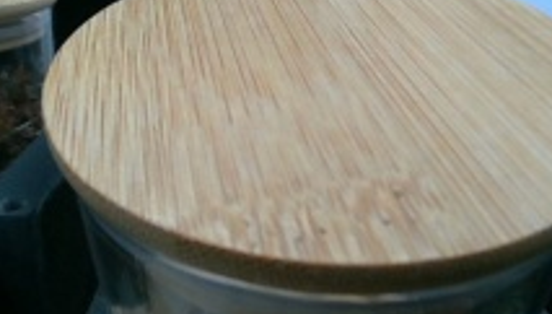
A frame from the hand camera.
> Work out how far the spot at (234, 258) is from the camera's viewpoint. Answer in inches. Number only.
1.8
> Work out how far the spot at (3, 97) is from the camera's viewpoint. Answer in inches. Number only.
7.7
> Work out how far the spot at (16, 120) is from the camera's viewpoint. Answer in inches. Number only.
8.0
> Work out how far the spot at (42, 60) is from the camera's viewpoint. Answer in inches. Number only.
8.2
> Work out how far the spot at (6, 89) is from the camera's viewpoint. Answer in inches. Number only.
7.7
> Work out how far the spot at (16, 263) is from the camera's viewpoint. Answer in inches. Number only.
2.6
